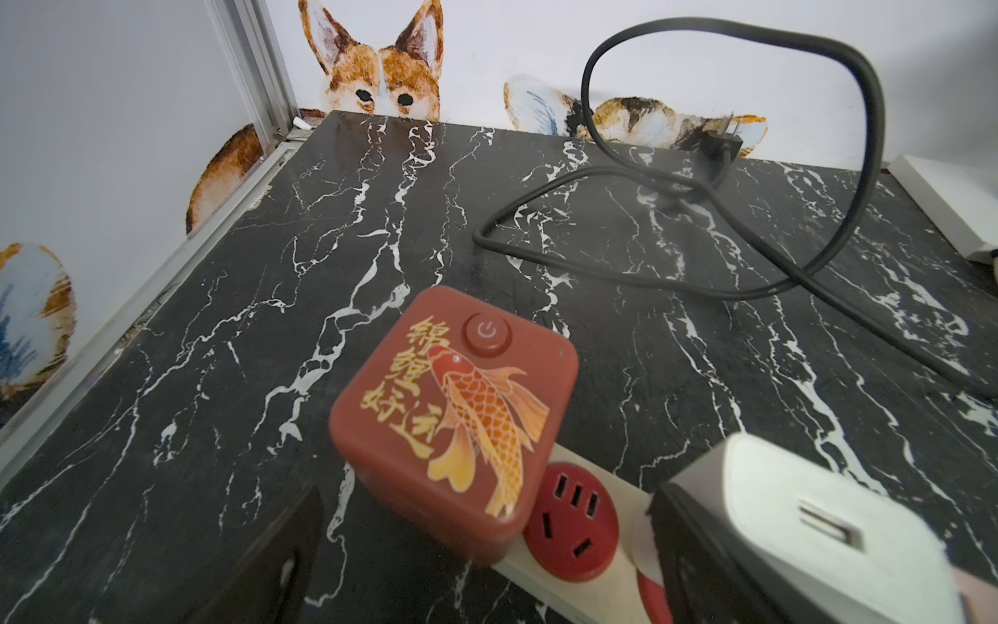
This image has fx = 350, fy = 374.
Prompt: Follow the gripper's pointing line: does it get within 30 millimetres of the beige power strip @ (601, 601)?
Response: No.

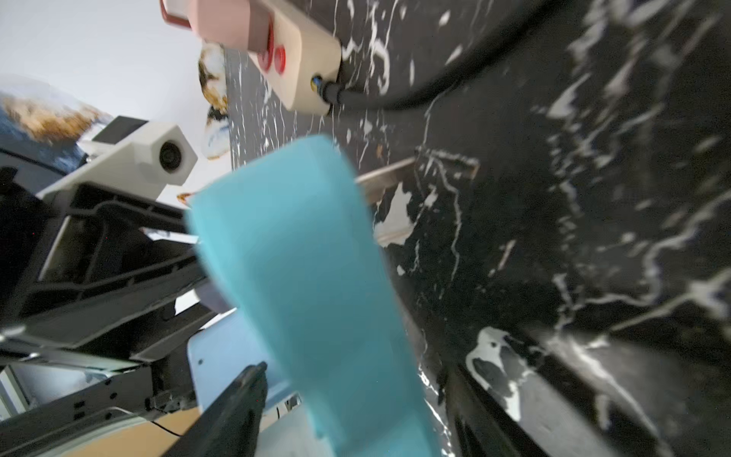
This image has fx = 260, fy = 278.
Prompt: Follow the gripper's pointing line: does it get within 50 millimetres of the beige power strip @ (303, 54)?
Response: No.

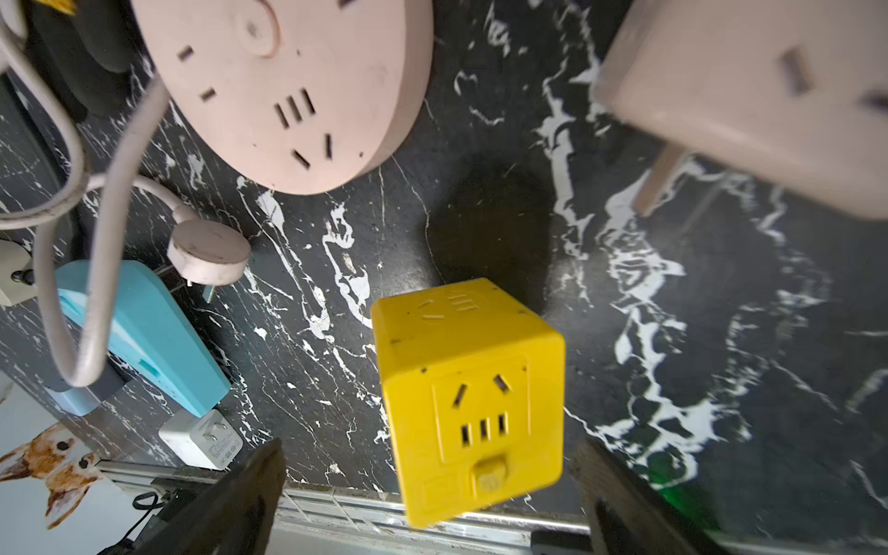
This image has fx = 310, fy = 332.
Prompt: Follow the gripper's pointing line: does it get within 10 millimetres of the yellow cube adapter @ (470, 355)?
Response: No.

